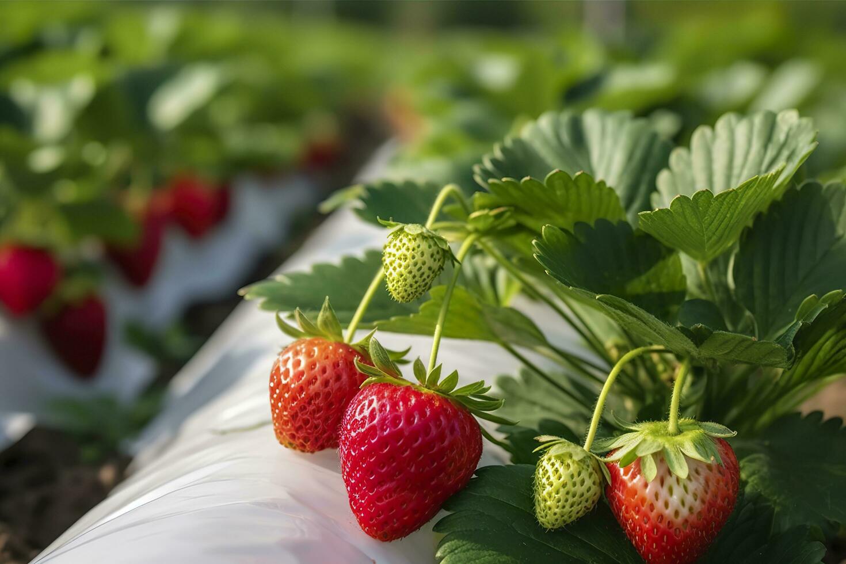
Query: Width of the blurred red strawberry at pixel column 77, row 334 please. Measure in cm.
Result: Looks like 3.3 centimeters.
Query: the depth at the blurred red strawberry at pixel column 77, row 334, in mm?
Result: It's 717 millimeters away.
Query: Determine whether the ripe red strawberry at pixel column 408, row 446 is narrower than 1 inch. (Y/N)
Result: N
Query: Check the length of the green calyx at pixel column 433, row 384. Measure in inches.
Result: About 1.7 inches, I think.
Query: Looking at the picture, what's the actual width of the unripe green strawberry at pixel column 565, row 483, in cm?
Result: Maybe 1.7 centimeters.
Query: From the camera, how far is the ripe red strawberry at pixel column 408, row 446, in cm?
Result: I'd estimate 33.3 centimeters.
